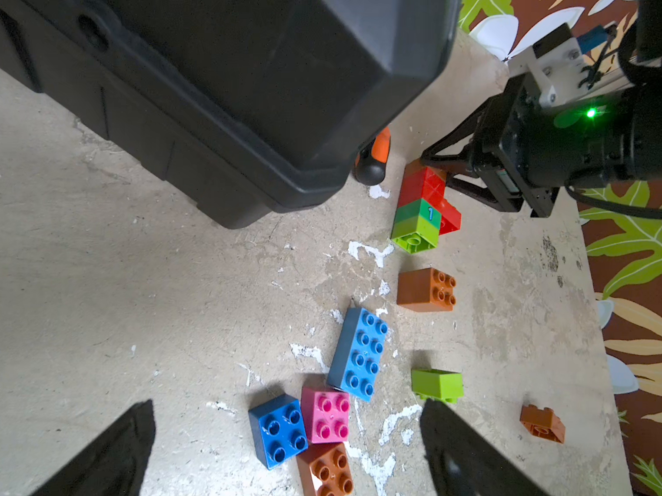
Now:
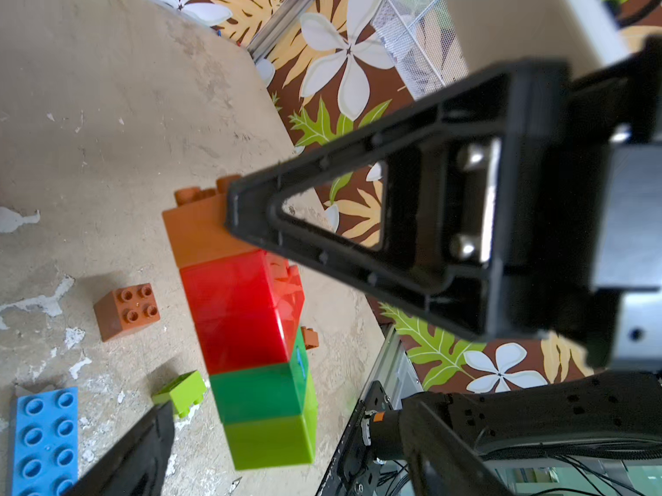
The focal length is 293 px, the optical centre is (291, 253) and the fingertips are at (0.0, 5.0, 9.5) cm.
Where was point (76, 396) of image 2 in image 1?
[385, 330]
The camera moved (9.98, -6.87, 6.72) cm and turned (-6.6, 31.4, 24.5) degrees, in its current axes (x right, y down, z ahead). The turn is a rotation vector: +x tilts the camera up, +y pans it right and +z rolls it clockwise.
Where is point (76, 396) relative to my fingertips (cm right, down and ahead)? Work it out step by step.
Same point in image 1: (385, 330)
Lens distortion: small
Without the rotation = (385, 330) rotated by (6.6, -31.4, -24.5) degrees = (240, 283)
Shift in x = 240 - 76 = 164 px
Pixels from centre = 240 - 291 = -51 px
Depth = (focal length · move right - pixels from centre · move ahead) / shift = (293 · 9.98 - (-51) · 6.72) / 164 = (2924.14 - (-342.72)) / 164 = 3266.86 / 164 = 19.9 cm
Right of the camera ≈ -14.7 cm
Down from the camera ≈ 9.1 cm
From the fingertips = (right, down, depth) - fingertips = (-14.7, 9.1, 19.9) - (0.0, 5.0, 9.5) = (-14.7, 4.1, 10.4) cm
Between the fingers? no
